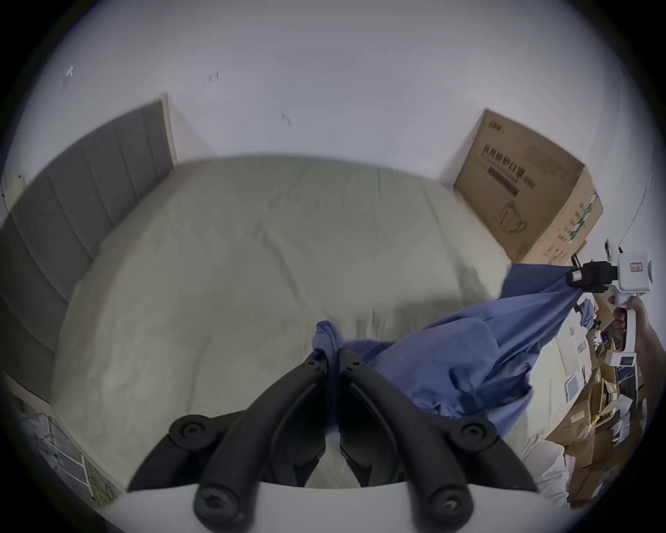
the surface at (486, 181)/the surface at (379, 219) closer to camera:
surface at (379, 219)
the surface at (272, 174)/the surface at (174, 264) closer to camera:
surface at (174, 264)
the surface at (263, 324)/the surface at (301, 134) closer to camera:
surface at (263, 324)
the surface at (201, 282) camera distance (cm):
33.1
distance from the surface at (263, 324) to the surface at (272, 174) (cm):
56.1
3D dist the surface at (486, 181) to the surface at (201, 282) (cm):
113.4
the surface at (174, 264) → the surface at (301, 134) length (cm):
72.6
